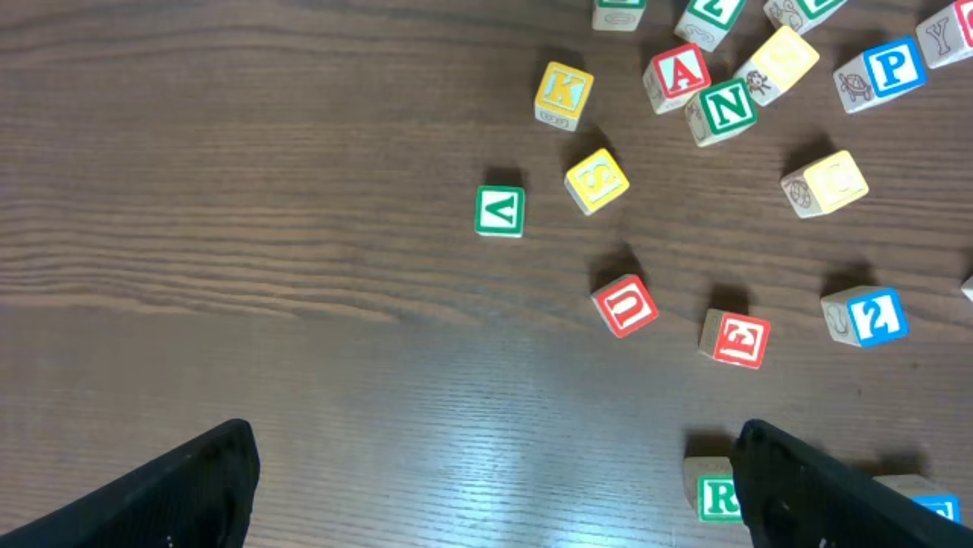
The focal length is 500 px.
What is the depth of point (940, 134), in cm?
32.2
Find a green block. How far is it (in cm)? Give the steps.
Position in the image: (502, 207)
Edge pixels: (498, 236), (502, 186)
Apparent size = √((502 - 498)² + (236 - 186)²) = 50 px
True size ≈ 3.2 cm
Distance = focal length · true size / apparent size = 500 · 3.2 / 50 = 32.0 cm
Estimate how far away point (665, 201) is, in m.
0.338
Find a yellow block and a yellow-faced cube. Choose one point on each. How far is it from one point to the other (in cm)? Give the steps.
Yellow block: at (785, 58), depth ≈ 30.0 cm
Yellow-faced cube: at (596, 181), depth ≈ 31.2 cm
Gap in the image plane ≈ 13.6 cm
Depth gap = 31.2 - 30.0 = 1.2 cm
Distance = √(gap in the image plane² + depth gap²) = √(13.6² + 1.2²) = 13.7 cm
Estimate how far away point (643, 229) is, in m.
0.339
